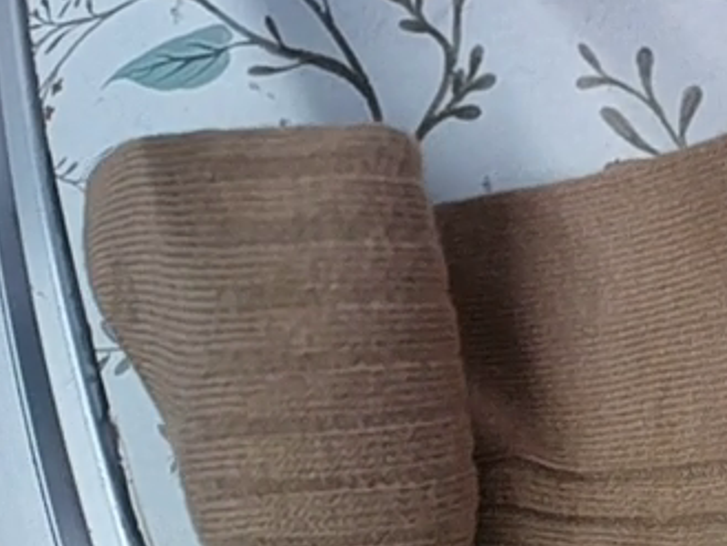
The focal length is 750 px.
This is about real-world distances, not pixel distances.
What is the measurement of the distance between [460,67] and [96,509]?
104 mm

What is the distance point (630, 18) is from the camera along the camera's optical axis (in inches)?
4.44

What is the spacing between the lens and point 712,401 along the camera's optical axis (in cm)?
8.3

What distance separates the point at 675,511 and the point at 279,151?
6.5 centimetres

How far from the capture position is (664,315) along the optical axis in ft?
0.29

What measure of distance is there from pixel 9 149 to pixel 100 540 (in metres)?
0.10

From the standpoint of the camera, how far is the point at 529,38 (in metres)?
0.12

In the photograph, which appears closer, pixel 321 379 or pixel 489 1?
pixel 321 379

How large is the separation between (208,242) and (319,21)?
6.9 centimetres

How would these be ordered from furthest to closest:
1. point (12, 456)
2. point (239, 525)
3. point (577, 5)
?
point (12, 456) → point (577, 5) → point (239, 525)

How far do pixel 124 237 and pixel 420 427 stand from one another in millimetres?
44

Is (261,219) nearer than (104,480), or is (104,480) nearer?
(261,219)

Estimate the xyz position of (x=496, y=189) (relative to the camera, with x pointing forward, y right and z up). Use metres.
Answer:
(0.116, 0.021, 0.013)

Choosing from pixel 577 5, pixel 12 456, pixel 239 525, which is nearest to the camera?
pixel 239 525

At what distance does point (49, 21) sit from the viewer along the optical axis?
0.18 meters

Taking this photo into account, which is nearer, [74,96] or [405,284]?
[405,284]

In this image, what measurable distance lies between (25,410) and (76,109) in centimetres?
6.9

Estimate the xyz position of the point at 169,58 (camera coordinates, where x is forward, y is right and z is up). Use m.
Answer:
(0.153, -0.041, 0.046)

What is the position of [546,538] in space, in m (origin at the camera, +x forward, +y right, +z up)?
(0.090, 0.023, -0.034)

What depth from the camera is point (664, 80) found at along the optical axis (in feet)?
0.35

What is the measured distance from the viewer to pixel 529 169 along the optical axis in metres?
0.11

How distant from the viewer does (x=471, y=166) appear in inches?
4.66

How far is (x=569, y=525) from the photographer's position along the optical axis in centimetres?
8.9
